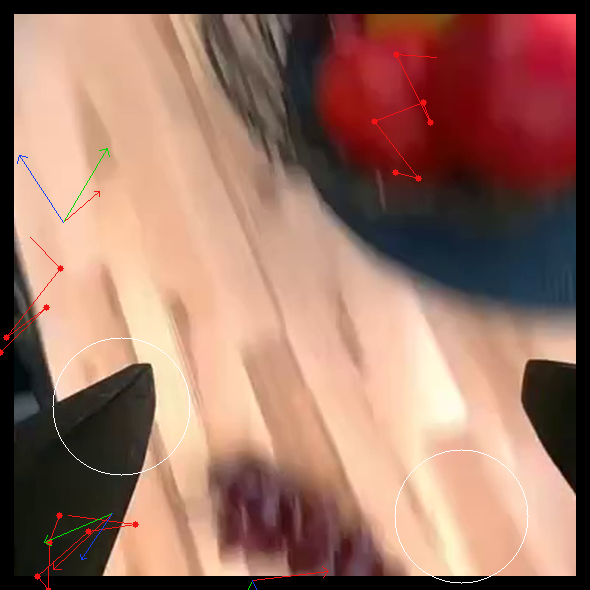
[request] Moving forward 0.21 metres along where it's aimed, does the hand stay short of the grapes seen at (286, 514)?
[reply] nope
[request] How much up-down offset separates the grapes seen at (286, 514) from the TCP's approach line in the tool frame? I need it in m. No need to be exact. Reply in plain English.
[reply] I'd say 0.19 metres down.
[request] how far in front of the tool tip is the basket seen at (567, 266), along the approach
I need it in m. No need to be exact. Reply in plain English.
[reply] 0.18 metres more.
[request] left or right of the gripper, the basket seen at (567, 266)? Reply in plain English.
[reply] Right, judging by the image.
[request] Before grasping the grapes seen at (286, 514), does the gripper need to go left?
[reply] yep
